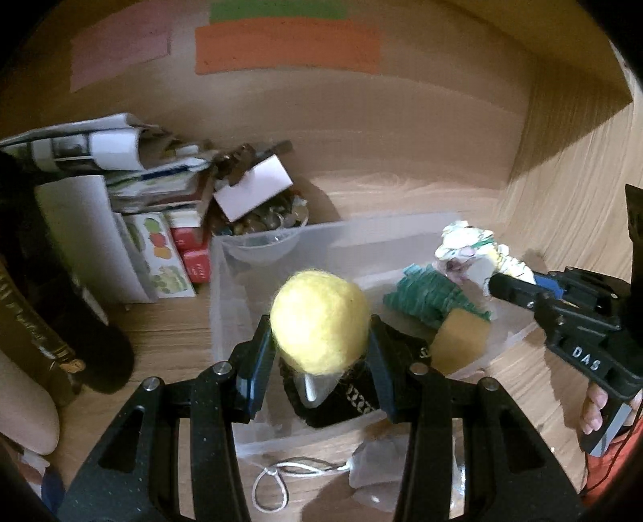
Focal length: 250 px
- yellow felt ball in view: yep
- range the surface at x=181, y=197 to the surface at x=201, y=159: 3 cm
- the surface at x=380, y=225 depth from viewpoint: 23 cm
